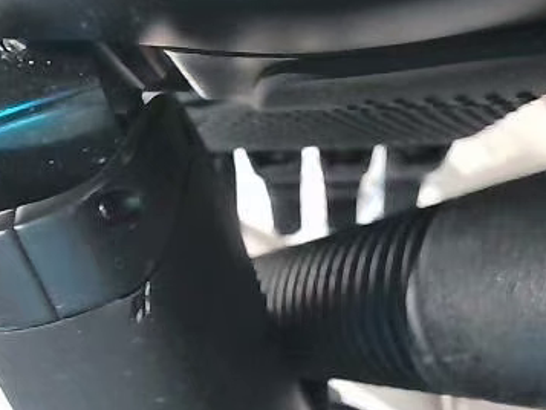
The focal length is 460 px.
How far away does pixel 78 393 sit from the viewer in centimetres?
6.1

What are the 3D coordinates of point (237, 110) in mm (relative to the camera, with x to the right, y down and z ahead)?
(-6, -15, 79)

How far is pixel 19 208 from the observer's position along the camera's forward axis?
0.055 m

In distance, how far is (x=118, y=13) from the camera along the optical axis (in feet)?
0.167

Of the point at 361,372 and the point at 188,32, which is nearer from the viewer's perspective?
the point at 188,32

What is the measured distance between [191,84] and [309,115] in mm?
20

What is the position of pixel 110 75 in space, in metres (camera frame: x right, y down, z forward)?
(-0.019, -0.015, 0.058)

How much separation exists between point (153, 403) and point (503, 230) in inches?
2.10

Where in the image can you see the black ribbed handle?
(531, 300)

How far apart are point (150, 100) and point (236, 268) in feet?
0.085

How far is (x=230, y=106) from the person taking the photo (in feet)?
0.251

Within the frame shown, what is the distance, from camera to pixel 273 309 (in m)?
0.083

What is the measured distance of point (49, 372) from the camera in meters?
0.060

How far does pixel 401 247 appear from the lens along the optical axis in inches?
2.83

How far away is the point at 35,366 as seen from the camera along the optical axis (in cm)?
6.0

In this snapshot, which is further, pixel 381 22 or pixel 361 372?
pixel 361 372
